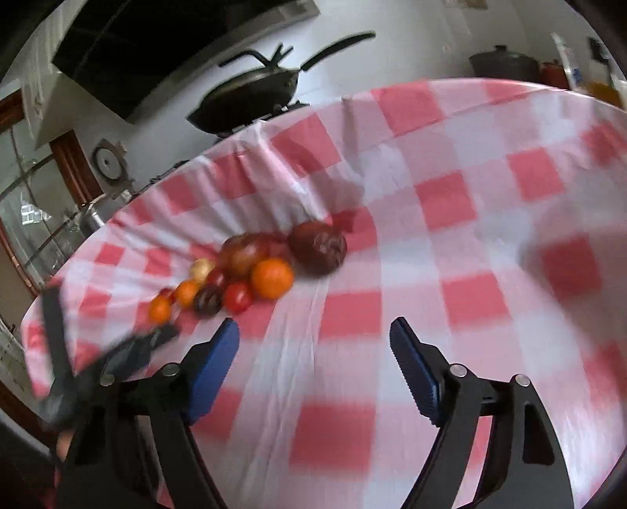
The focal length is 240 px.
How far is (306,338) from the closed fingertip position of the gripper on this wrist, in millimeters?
87

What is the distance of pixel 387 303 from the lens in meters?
0.208

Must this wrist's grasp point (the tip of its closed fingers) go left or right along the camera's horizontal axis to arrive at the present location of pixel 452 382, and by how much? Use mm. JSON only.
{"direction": "right", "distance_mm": 45}

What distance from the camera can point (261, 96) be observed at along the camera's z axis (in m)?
0.424

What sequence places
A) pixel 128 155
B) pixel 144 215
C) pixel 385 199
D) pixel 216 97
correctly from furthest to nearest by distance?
pixel 128 155
pixel 216 97
pixel 144 215
pixel 385 199

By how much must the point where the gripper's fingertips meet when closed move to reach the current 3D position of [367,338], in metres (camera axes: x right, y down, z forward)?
(0.042, 0.027, 0.058)

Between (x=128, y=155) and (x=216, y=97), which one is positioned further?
(x=128, y=155)

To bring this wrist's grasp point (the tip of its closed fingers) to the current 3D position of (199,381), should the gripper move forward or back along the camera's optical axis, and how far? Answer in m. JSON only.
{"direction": "back", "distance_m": 0.061}

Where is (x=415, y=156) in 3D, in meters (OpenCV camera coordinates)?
(0.099, -0.102, 0.206)

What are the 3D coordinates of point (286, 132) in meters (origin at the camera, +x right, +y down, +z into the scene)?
(-0.028, -0.127, 0.215)

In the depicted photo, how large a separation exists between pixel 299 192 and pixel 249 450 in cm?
24.7

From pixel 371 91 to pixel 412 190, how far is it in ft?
0.361

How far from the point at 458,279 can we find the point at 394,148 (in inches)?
5.41

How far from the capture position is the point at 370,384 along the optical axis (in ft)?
0.508

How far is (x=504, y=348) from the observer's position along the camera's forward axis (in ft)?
0.421

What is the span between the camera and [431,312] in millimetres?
182

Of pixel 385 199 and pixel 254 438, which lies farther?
pixel 385 199

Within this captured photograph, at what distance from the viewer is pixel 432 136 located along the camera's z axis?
0.619 feet

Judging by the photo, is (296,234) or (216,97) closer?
(296,234)

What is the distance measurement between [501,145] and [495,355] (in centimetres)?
19.9

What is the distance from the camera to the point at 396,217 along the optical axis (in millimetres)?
248

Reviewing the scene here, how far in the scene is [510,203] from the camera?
0.177m

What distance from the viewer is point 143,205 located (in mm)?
318

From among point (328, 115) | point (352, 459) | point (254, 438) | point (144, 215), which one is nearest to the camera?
point (352, 459)

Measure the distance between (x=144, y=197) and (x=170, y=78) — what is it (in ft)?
2.213

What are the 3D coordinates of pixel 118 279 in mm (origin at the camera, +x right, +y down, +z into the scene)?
(-343, 33, 321)

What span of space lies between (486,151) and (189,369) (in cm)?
28.4
